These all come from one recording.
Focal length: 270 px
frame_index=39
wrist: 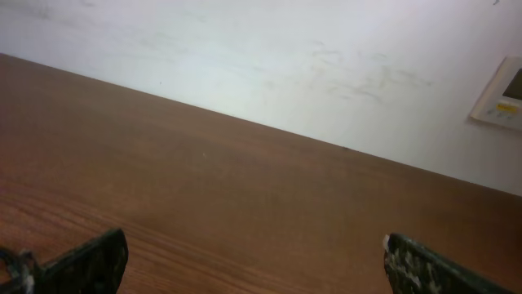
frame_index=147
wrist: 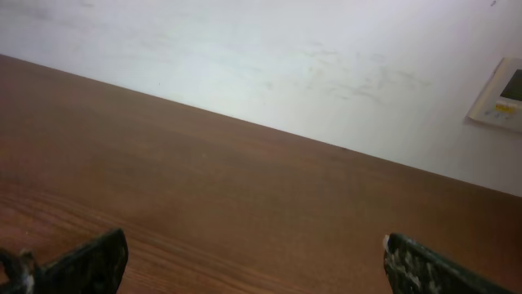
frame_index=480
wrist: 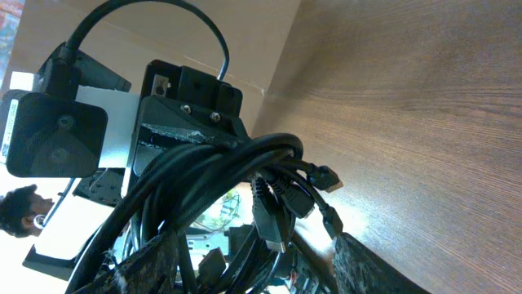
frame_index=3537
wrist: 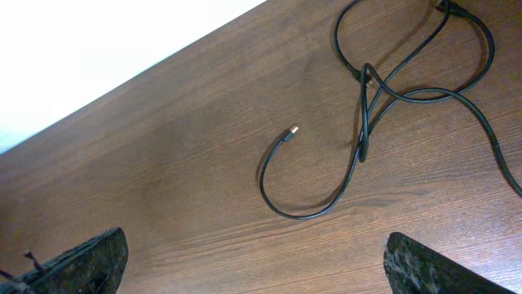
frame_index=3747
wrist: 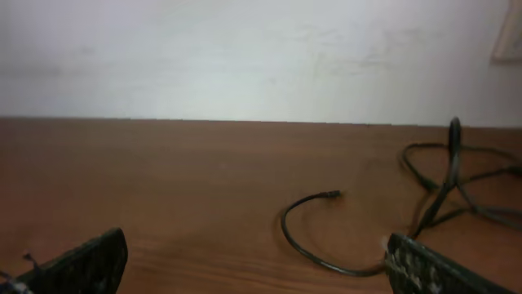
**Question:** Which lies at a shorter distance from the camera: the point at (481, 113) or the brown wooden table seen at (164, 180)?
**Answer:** the brown wooden table seen at (164, 180)

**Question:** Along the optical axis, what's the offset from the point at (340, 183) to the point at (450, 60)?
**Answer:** 10 centimeters

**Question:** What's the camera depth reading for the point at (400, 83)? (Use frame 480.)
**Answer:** 46 centimeters

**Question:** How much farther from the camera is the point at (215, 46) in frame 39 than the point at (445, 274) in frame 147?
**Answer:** 52 centimeters

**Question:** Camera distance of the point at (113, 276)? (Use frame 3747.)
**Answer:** 9 centimeters

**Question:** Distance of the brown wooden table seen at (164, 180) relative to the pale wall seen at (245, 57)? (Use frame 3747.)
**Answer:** 32 centimeters

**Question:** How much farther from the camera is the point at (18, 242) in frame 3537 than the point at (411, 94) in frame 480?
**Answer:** 22 centimeters

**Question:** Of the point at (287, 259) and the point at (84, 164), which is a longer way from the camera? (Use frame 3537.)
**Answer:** the point at (84, 164)

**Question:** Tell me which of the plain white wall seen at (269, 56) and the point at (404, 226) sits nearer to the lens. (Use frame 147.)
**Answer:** the point at (404, 226)

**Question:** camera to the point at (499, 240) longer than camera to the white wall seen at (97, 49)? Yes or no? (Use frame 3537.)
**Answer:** no

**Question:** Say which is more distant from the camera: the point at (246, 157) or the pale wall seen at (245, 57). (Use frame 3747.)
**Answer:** the pale wall seen at (245, 57)

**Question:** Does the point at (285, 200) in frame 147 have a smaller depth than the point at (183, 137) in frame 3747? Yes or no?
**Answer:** yes

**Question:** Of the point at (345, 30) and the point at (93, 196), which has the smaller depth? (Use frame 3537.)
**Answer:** the point at (345, 30)

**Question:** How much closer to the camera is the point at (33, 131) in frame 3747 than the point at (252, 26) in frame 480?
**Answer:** 29 centimeters

